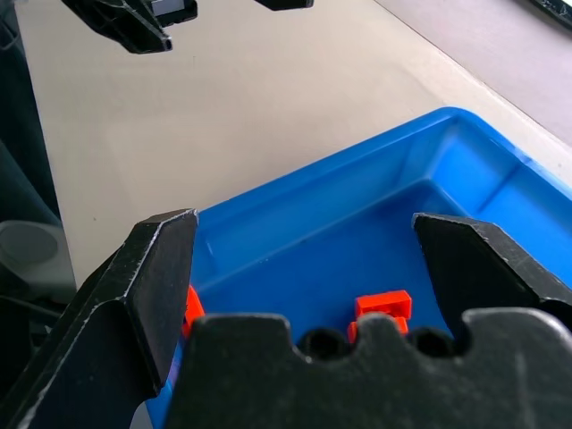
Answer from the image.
Who's farther from the camera here, pixel (389, 132) or pixel (209, 343)?
pixel (389, 132)
Who's farther from the camera here, pixel (443, 159) or pixel (63, 133)?
pixel (63, 133)
If you stretched a string from pixel (398, 306) straight to pixel (209, 343), how long would it be?
167 millimeters
dist pixel (308, 194) to pixel (63, 133)?
243 millimeters
From the camera's point of view, is pixel (308, 194) more than 320 millimeters away?
no
